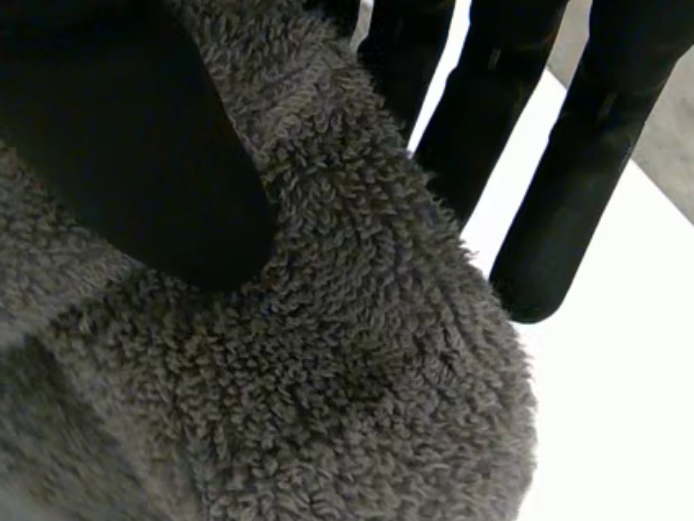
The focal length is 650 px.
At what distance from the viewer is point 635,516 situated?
249mm

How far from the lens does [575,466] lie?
24.7 cm

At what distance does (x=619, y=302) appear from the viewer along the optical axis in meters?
0.373

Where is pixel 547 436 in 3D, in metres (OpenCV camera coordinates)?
(0.078, 0.068, 0.249)

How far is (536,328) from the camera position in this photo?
300 millimetres

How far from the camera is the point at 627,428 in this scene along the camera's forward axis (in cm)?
28.8

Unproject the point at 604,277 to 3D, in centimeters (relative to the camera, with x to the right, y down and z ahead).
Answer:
(15.2, 1.1, 38.6)

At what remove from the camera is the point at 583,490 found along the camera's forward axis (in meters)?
0.241

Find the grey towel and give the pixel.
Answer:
(347,421)

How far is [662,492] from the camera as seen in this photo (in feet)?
0.889

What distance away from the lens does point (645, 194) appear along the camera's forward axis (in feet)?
1.848
